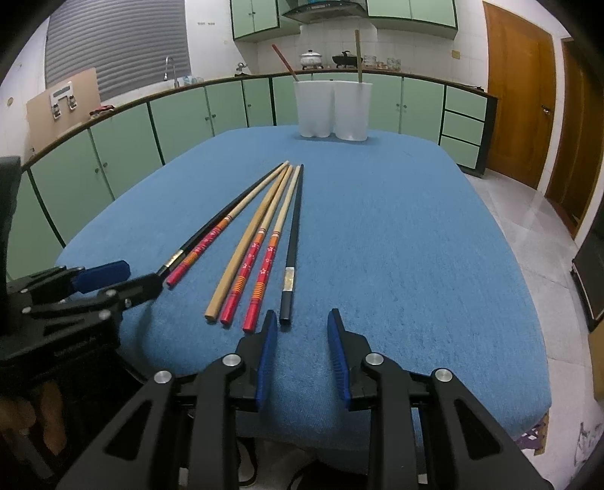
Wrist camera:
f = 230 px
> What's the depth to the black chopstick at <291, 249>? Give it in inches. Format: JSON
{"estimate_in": 6.8}
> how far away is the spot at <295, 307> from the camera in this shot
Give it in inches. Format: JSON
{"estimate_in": 5.4}
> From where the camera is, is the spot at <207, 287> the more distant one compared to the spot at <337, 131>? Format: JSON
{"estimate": false}
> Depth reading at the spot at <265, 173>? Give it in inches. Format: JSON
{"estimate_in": 11.5}
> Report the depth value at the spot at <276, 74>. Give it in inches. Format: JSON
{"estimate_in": 70.8}
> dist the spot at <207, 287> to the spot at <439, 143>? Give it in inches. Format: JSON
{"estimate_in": 83.7}
